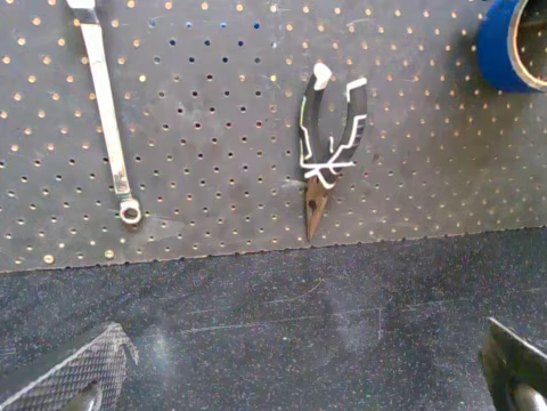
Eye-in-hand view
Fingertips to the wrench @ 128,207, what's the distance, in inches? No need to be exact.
It measures 11 in.
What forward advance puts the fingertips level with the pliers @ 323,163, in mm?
That'd be 233 mm.
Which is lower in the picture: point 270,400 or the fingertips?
In the picture, point 270,400 appears lower than the fingertips.
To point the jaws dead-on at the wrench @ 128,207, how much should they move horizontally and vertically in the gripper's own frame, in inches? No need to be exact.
It's 6 in left and 3 in down in the gripper's frame.
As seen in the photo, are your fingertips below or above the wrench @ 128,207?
The fingertips appear below the wrench @ 128,207 in the photo.
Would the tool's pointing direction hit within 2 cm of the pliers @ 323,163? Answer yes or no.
no
